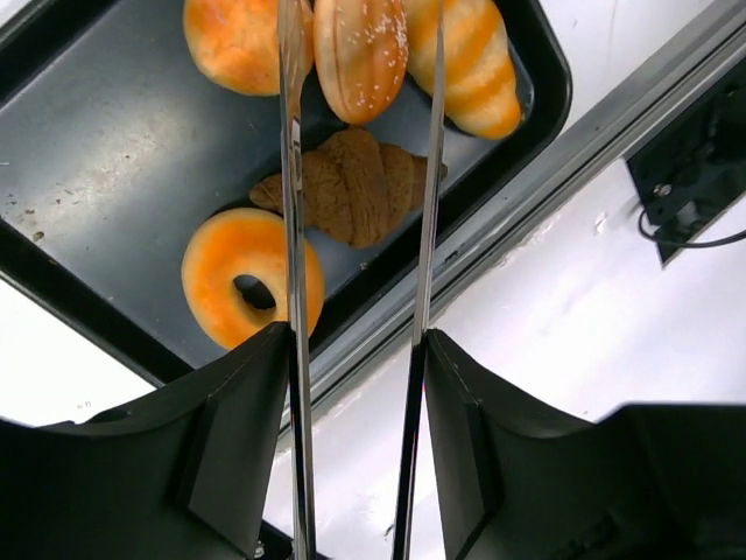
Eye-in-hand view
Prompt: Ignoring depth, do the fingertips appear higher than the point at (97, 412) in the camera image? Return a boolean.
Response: True.

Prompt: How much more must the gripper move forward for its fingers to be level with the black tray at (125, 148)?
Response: 5.5 in.

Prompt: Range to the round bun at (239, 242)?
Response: About 10.2 in from the camera.

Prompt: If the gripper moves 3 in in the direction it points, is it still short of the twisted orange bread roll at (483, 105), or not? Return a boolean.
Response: true

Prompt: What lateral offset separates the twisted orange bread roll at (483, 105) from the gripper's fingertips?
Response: Probably 2.9 in right.

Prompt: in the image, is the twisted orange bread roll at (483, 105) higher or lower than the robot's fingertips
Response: In the image, the twisted orange bread roll at (483, 105) appears higher than the robot's fingertips.

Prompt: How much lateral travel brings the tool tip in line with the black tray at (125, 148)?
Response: Around 5.3 in left.

